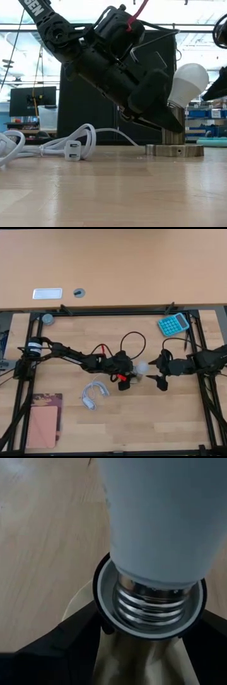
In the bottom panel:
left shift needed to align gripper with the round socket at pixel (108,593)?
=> yes
